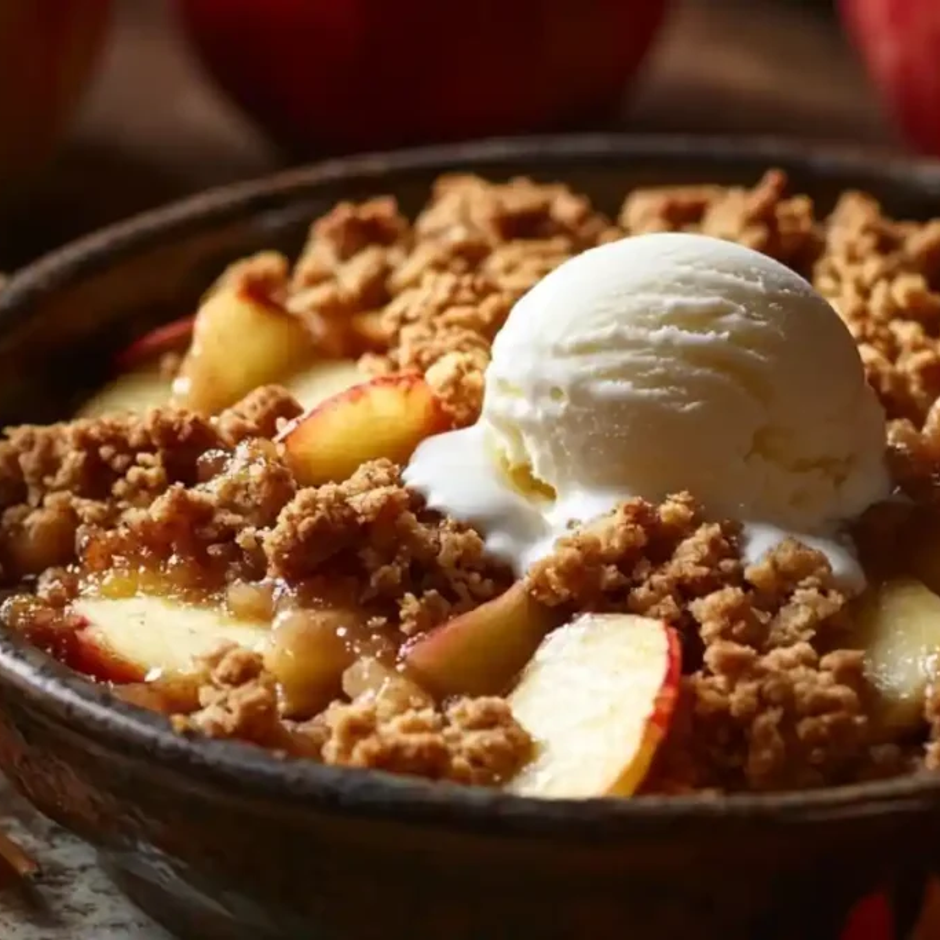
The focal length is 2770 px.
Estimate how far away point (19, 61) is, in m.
0.552
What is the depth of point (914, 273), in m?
0.453
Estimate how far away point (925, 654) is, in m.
0.357
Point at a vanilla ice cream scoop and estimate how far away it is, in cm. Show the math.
Position in the image: (668, 403)
Edge pixels: (419, 450), (871, 391)
Size in pixels = sqrt((871 - 419)^2 + (450 - 391)^2) = 456 px
Actual size: about 6.3 cm
Distance from the camera = focal length * actual size / size in pixels = 2770 * 6.3 / 456 = 38.3 cm
